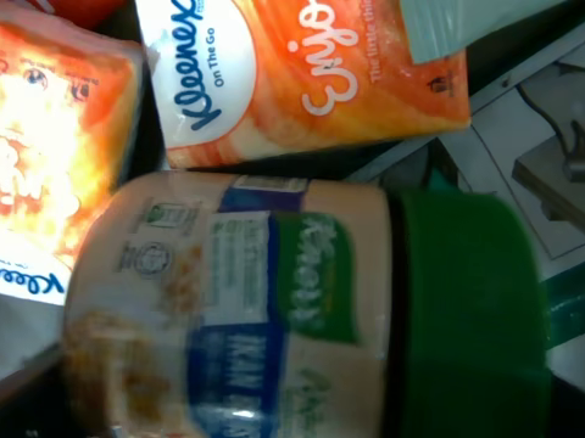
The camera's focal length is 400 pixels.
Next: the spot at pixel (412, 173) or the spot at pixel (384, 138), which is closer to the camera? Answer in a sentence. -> Between the spot at pixel (384, 138) and the spot at pixel (412, 173), the nearer to the camera turns out to be the spot at pixel (384, 138).
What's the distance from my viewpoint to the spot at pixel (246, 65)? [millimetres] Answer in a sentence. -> The estimated depth of the spot at pixel (246, 65) from the camera is 90 mm.
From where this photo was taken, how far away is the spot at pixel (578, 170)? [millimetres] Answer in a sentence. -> The z-distance from the camera to the spot at pixel (578, 170) is 108 mm.
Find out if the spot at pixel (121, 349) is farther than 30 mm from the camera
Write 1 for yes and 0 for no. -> 1
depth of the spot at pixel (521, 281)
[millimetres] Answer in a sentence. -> The picture puts the spot at pixel (521, 281) at a depth of 65 mm.
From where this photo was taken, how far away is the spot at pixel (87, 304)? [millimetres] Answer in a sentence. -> The picture puts the spot at pixel (87, 304) at a depth of 65 mm.
